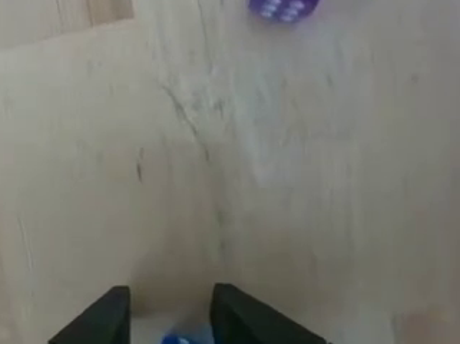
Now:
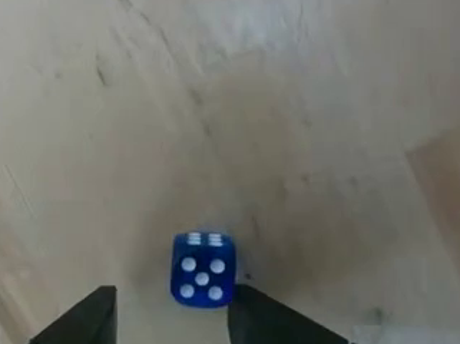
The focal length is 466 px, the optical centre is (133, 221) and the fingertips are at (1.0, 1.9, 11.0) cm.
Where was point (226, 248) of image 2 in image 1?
out of view
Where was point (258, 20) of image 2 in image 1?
[293, 166]
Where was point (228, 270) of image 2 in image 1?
out of view
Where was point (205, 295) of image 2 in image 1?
out of view
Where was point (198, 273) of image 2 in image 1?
out of view
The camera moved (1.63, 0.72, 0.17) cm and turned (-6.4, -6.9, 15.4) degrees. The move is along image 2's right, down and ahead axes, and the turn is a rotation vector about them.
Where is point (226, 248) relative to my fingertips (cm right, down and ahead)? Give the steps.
Match in image 1: out of view, so can't triangulate
Depth by eye ≈ 10.3 cm
Right of the camera = (x - centre x) × depth / focal length = (226 - 133) × 10.3 / 466 = 2.1 cm
Down from the camera = (y - centre y) × depth / focal length = (248 - 221) × 10.3 / 466 = 0.6 cm
From the fingertips = (right, down, depth) - fingertips = (2.1, 0.6, 10.3) - (1.0, 1.9, 11.0) = (1.1, -1.3, -0.7) cm
Would closing now pinch that exact spot? maybe
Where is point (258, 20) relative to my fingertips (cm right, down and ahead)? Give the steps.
Match in image 1: (293, 166)
Lens distortion: small
Without the rotation = (293, 166) rotated by (6.4, 6.9, -15.4) degrees = (334, 57)
Shift in x = 334 - 258 = 76 px
Pixels from centre = 334 - 133 = 201 px
Depth = (focal length × move right - pixels from centre × move ahead) / shift = (466 × 1.63 - 201 × 0.17) / 76 = (759.58 - 34.17) / 76 = 725.41 / 76 = 9.5 cm
Right of the camera = (x - centre x) × depth / focal length = (258 - 133) × 9.5 / 466 = 2.5 cm
Down from the camera = (y - centre y) × depth / focal length = (20 - 221) × 9.5 / 466 = -4.1 cm
From the fingertips = (right, down, depth) - fingertips = (2.5, -4.1, 9.5) - (1.0, 1.9, 11.0) = (1.5, -6.0, -1.5) cm
Would closing now pinch that exact spot? no
